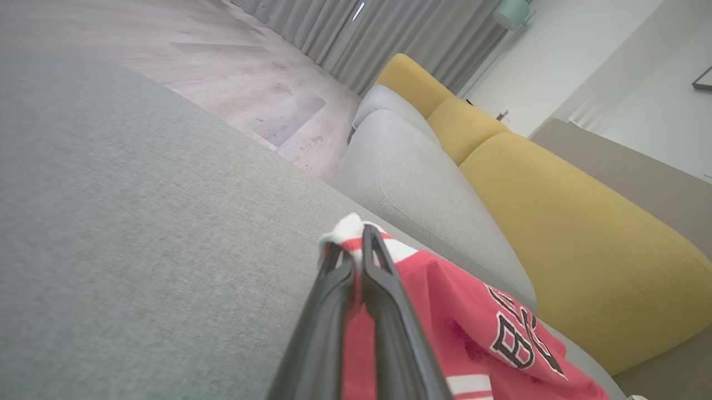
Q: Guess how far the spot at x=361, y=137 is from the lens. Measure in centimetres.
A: 110.9 centimetres
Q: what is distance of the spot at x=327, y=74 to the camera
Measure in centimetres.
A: 310.3 centimetres
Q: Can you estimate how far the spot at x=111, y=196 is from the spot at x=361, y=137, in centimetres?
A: 100.3 centimetres
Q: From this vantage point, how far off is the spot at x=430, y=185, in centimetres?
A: 72.2 centimetres
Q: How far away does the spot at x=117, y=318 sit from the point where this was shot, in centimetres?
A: 12.4 centimetres
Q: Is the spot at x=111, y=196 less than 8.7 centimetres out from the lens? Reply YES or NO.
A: NO
